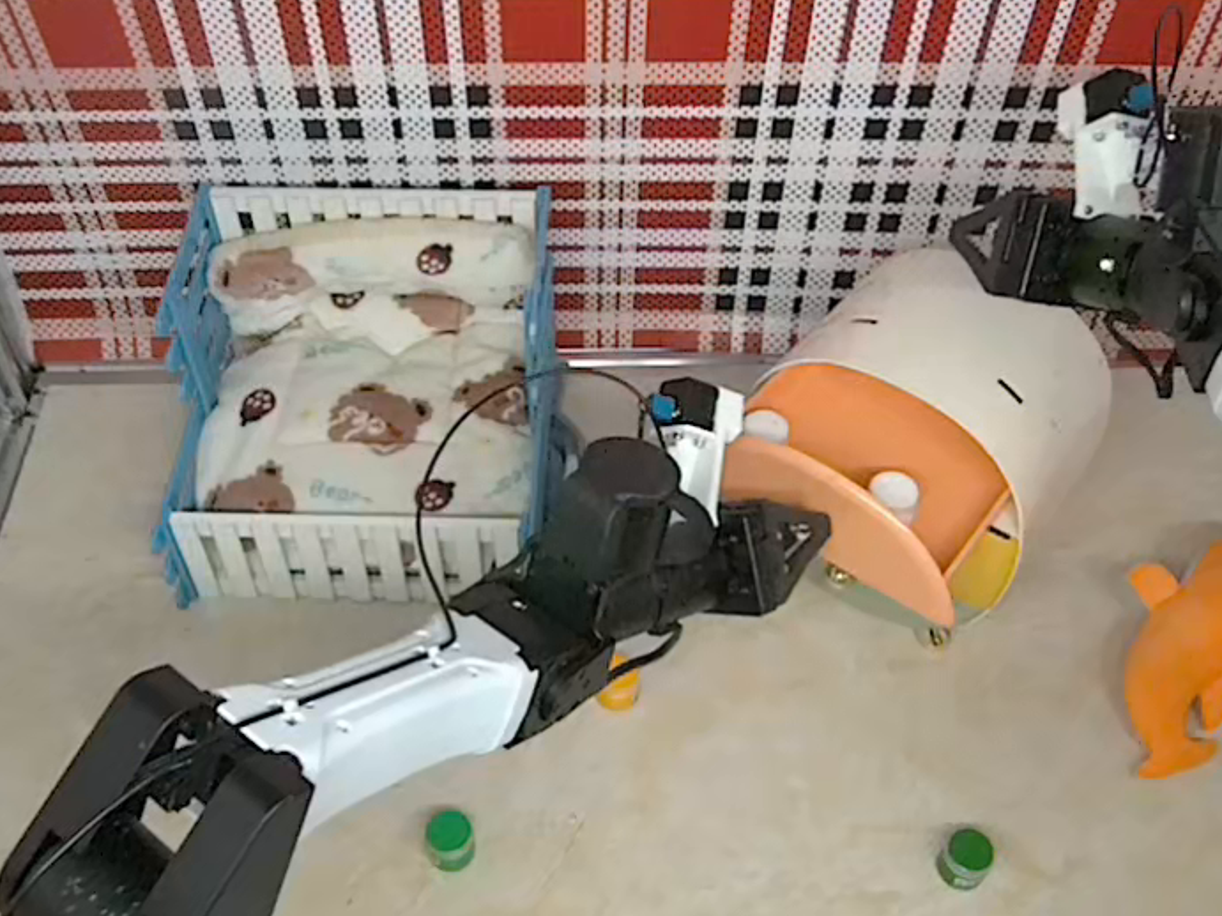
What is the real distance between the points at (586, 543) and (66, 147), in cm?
69.5
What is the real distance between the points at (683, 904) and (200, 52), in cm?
75.1
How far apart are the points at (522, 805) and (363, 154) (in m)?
0.570
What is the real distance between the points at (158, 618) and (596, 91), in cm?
56.6
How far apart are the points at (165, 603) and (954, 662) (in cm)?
64.1
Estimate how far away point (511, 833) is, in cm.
93.1
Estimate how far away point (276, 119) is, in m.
1.092
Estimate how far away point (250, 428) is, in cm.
107.4
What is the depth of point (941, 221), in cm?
117.3
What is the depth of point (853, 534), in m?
0.823
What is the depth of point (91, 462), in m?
1.187
